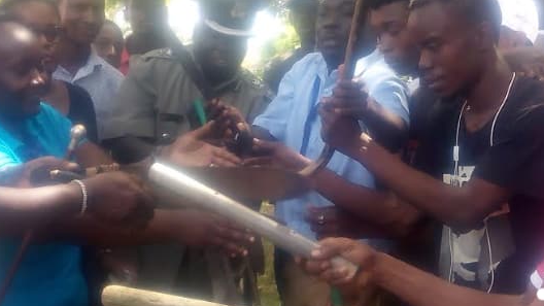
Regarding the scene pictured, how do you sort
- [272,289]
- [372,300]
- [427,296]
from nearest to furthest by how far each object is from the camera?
[427,296]
[372,300]
[272,289]

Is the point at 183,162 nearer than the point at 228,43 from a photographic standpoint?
Yes

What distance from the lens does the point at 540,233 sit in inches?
90.0

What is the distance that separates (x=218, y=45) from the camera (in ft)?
10.3

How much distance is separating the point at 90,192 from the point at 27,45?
74 cm

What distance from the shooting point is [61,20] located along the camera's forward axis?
340cm

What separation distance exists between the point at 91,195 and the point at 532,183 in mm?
1322

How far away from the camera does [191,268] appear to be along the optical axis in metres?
2.80

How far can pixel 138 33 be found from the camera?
4041mm

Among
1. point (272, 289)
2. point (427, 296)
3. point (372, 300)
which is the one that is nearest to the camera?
point (427, 296)

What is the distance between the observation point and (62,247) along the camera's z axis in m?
2.43

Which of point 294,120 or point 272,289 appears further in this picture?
point 272,289

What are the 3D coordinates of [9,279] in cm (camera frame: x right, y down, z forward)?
(-72, 35, 202)

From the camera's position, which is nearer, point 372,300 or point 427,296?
point 427,296

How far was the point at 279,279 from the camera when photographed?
314 cm

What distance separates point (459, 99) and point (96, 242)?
136 centimetres

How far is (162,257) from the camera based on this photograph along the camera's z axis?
2786 millimetres

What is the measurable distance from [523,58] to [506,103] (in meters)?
0.55

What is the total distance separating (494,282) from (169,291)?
3.95 ft

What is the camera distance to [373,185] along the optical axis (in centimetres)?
272

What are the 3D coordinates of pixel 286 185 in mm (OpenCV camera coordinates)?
(50, 109, 2395)

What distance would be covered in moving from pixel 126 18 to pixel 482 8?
200 centimetres

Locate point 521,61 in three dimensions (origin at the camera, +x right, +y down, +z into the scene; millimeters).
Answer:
(990, -363, 2818)
